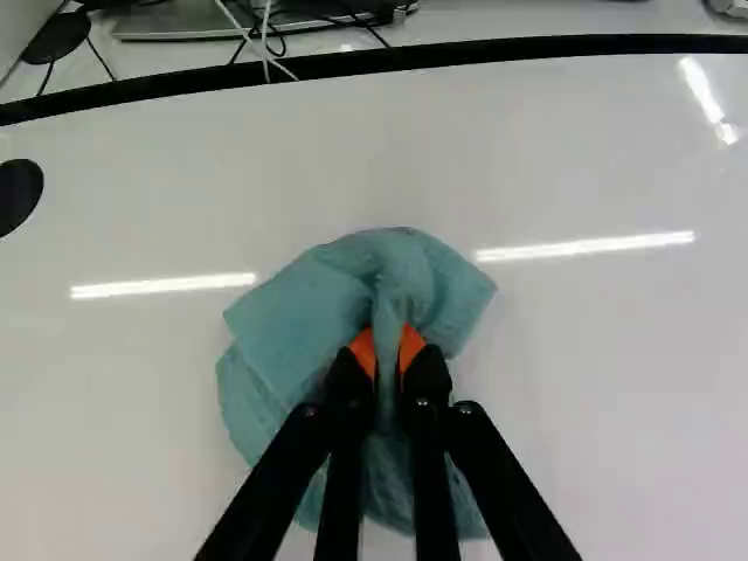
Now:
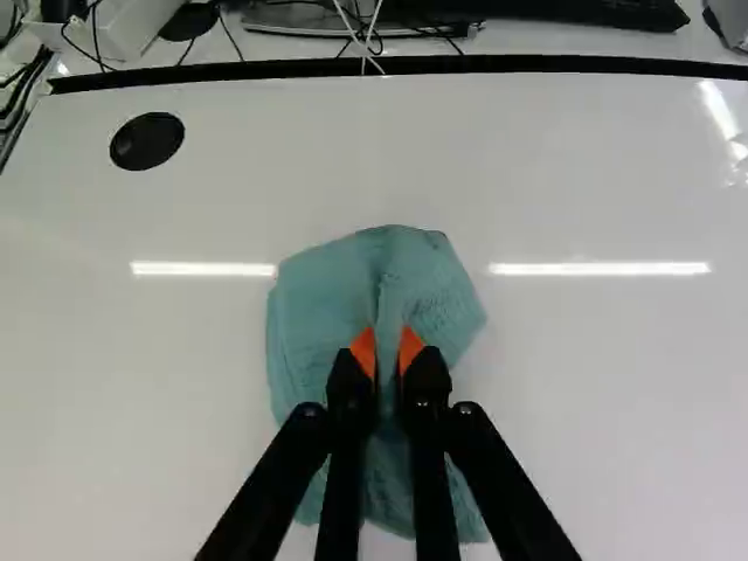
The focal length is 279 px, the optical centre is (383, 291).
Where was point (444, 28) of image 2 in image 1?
[364, 15]
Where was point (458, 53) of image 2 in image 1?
[384, 45]
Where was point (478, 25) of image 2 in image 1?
[406, 7]
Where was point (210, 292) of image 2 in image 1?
[62, 409]
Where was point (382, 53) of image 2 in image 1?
[286, 53]
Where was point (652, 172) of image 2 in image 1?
[632, 184]
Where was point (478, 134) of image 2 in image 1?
[411, 153]
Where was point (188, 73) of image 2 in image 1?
[49, 104]
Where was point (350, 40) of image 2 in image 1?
[243, 40]
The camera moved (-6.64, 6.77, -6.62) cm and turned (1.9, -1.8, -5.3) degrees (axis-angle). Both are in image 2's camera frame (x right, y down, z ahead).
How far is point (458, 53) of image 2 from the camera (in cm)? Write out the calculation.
In image 1: (384, 45)
Lens distortion: small
With the camera's turn undone = (384, 45) rotated by (-1.9, 1.8, 5.3) degrees = (414, 62)
Parallax in x = 414 - 458 = -44 px
Pixels from centre = 414 - 383 = 31 px
Depth = (focal length · move right - pixels from centre · move ahead) / parallax = (279 · (-6.64) - 31 · (-6.62)) / (-44) = (-1852.56 - (-205.22)) / (-44) = -1647.34 / (-44) = 37.4 cm
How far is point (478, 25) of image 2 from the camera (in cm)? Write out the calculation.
In image 1: (406, 7)
Lens distortion: small
With the camera's turn undone = (406, 7) rotated by (-1.9, 1.8, 5.3) degrees = (439, 28)
Parallax in x = 439 - 478 = -39 px
Pixels from centre = 439 - 383 = 56 px
Depth = (focal length · move right - pixels from centre · move ahead) / parallax = (279 · (-6.64) - 56 · (-6.62)) / (-39) = (-1852.56 - (-370.72)) / (-39) = -1481.84 / (-39) = 38.0 cm
